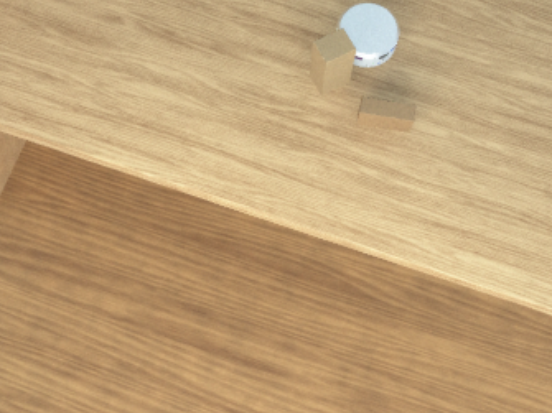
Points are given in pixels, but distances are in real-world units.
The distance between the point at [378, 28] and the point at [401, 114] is 13cm.
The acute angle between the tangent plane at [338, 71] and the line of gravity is 0°.
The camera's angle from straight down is 16°.
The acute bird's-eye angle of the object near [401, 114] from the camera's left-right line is 10°.
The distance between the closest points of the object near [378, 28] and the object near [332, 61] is 1cm.
